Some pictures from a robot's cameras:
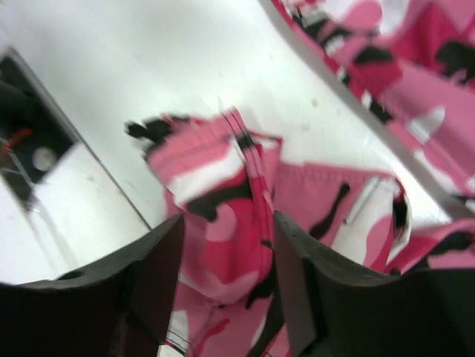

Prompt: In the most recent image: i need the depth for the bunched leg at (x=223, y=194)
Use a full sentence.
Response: In camera coordinates, the bunched leg at (x=223, y=194) has a depth of 25.9 cm.

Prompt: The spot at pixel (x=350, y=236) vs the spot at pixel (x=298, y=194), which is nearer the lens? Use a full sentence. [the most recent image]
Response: Of the two, the spot at pixel (x=350, y=236) and the spot at pixel (x=298, y=194), the one nearest the camera is the spot at pixel (x=350, y=236).

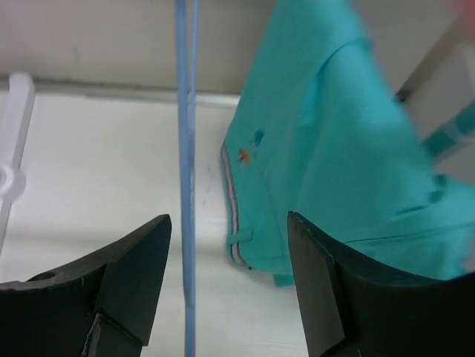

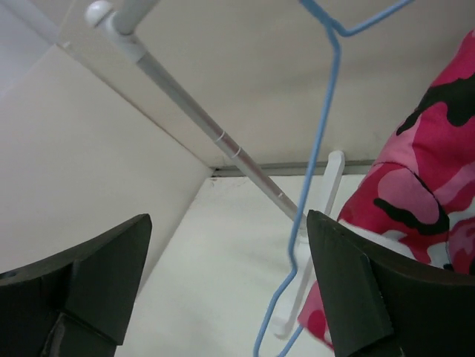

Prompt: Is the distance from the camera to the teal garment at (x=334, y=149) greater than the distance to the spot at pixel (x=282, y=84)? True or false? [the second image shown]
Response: False.

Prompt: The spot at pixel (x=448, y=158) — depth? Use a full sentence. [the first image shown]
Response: From the look of it, the spot at pixel (x=448, y=158) is 23.0 cm from the camera.

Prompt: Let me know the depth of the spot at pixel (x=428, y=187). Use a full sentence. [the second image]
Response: From the lens, the spot at pixel (x=428, y=187) is about 17.1 cm away.

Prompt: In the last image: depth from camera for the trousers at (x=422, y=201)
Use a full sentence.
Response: The trousers at (x=422, y=201) have a depth from the camera of 21.6 cm.

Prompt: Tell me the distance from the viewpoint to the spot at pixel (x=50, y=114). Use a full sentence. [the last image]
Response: The spot at pixel (x=50, y=114) appears at a camera distance of 73.8 cm.

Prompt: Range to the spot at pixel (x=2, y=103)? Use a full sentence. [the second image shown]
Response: From the look of it, the spot at pixel (x=2, y=103) is 49.7 cm from the camera.

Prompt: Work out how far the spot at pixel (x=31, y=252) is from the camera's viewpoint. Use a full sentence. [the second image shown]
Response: The camera depth at the spot at pixel (x=31, y=252) is 41.3 cm.

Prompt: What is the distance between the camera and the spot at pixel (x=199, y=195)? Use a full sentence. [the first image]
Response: The spot at pixel (x=199, y=195) has a depth from the camera of 26.4 cm.

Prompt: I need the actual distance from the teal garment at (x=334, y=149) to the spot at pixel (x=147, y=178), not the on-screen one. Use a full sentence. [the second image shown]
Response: The segment joining the teal garment at (x=334, y=149) and the spot at pixel (x=147, y=178) has a length of 32.2 cm.

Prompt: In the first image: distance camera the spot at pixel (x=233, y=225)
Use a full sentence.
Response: Measured from the camera, the spot at pixel (x=233, y=225) is 24.8 cm away.

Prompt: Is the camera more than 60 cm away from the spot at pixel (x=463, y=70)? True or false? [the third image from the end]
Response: False.

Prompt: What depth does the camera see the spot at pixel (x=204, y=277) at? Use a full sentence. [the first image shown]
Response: The spot at pixel (x=204, y=277) has a depth from the camera of 25.0 cm.

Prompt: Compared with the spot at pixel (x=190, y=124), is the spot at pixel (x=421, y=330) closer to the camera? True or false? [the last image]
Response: True.

